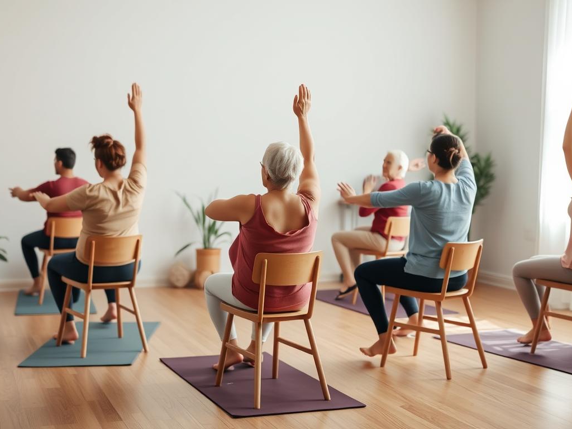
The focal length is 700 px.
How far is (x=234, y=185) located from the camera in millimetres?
6699

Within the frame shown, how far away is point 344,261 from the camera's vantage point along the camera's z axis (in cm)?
603

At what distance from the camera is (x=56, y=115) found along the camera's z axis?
607 cm

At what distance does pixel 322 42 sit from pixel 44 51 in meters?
2.63

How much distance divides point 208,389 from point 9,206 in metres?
3.48

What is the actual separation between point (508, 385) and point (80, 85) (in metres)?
4.38

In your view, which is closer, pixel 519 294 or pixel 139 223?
pixel 519 294

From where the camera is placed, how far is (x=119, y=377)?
346 cm

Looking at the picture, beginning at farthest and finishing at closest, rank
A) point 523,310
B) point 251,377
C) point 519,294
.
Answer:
point 523,310 > point 519,294 > point 251,377

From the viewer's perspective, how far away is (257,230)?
10.1 feet

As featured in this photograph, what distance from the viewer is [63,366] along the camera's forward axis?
3.62 metres

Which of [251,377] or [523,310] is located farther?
[523,310]

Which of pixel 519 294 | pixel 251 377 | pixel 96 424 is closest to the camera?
pixel 96 424

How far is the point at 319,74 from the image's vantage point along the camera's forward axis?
6984mm

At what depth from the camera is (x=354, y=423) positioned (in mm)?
2858

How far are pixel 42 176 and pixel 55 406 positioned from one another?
345 cm

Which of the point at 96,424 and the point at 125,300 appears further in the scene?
the point at 125,300

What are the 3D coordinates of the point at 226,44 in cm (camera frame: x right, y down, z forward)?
(-56, -159, 659)

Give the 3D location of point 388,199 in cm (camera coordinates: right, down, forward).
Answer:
(53, -8, 368)

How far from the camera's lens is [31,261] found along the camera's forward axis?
5.67 m

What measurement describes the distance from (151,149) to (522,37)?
3.61 meters

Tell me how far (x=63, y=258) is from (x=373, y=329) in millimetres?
2090

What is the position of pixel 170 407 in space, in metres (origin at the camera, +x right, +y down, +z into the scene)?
(-0.49, 0.83, 3.01)
